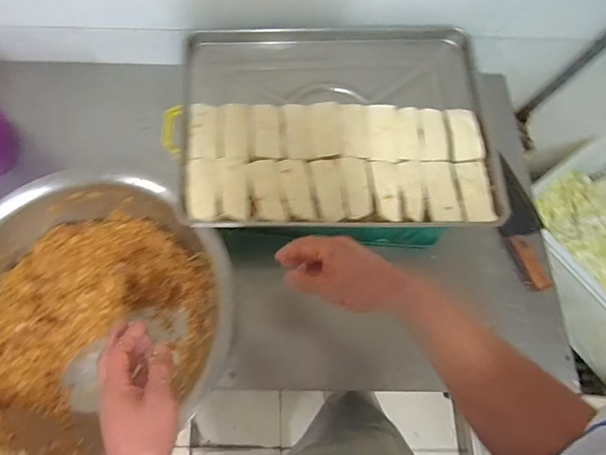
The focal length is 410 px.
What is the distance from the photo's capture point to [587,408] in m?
0.426

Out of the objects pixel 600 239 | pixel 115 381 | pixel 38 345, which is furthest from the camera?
pixel 600 239

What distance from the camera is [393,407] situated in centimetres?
149.2

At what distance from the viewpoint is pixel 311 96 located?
0.820 metres

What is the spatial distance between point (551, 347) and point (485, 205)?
29.0cm

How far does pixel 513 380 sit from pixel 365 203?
349 millimetres

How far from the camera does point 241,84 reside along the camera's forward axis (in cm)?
80.4

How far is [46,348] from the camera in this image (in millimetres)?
640

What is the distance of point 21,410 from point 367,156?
0.724 meters

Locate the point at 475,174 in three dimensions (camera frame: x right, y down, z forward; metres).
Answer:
(0.301, -0.098, 0.764)

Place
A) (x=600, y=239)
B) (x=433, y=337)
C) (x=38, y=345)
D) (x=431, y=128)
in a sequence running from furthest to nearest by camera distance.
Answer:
1. (x=600, y=239)
2. (x=431, y=128)
3. (x=38, y=345)
4. (x=433, y=337)

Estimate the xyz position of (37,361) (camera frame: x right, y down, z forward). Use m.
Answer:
(-0.436, 0.217, 0.631)

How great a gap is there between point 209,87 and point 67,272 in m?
0.441

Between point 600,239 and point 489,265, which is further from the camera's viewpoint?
point 600,239

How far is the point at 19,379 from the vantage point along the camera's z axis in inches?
24.66

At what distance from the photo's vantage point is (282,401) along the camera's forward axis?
1402mm

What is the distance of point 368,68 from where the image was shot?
0.839 metres

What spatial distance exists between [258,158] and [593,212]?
1.162m

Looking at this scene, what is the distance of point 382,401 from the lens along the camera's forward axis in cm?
151.4

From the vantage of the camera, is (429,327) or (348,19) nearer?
(429,327)

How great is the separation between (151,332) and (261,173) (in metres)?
0.361

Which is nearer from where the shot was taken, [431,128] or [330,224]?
[330,224]

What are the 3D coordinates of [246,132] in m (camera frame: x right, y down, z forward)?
(-0.106, -0.175, 0.722)
